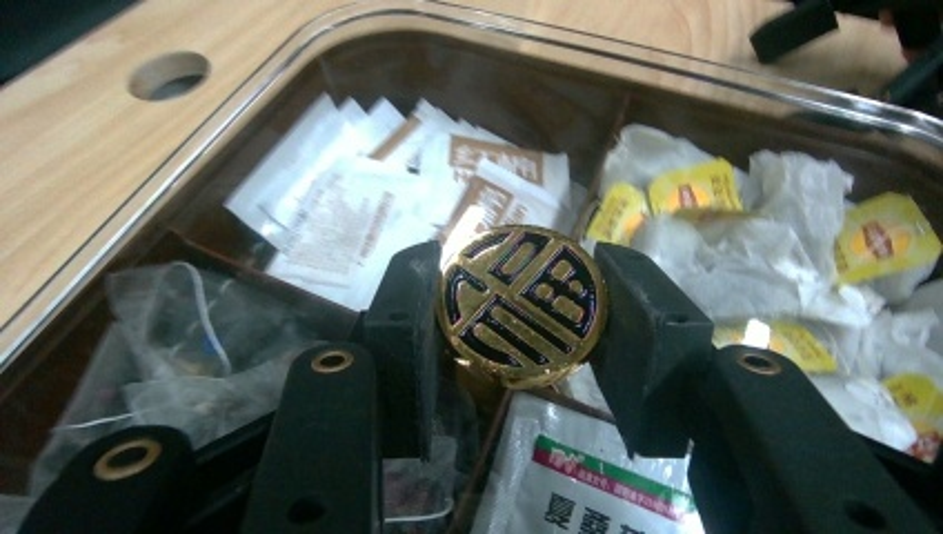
Query: Where should a robot be, right or left of the small packet @ 888,241, to push it away from the side edge of the picture it's nearest?
Result: Right.
Query: Suppose someone mistakenly exchanged the positions of the round gold-and-black patterned disc and the small packet @ 888,241. Would the small packet @ 888,241 end up on the right or left of the round gold-and-black patterned disc from this camera's view?
Result: Left.
